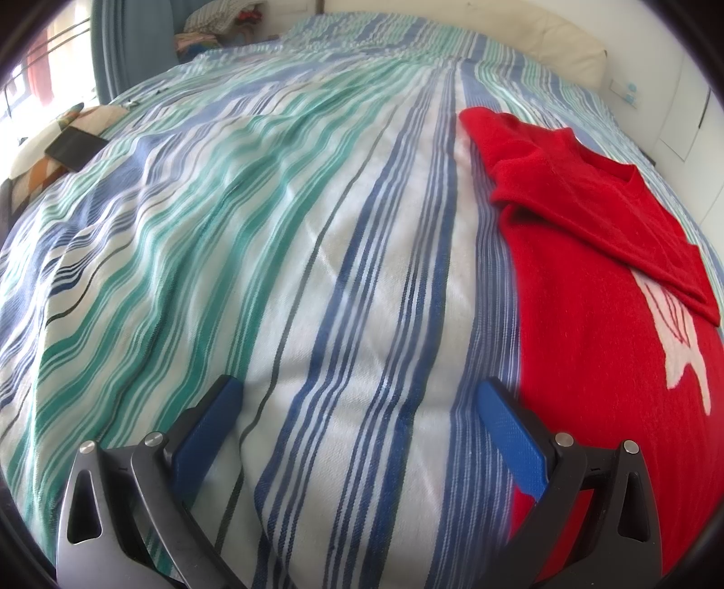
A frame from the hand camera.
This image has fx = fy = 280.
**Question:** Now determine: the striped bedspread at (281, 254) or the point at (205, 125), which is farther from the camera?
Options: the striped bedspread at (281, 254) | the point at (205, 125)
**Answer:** the point at (205, 125)

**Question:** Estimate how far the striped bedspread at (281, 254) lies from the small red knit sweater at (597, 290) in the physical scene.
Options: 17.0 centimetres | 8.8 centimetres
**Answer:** 17.0 centimetres

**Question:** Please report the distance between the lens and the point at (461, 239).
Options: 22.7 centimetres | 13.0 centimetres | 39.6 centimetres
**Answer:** 13.0 centimetres

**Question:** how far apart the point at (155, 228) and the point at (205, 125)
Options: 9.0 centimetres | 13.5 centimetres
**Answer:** 13.5 centimetres

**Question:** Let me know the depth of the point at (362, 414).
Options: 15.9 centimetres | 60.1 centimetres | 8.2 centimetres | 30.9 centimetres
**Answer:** 8.2 centimetres

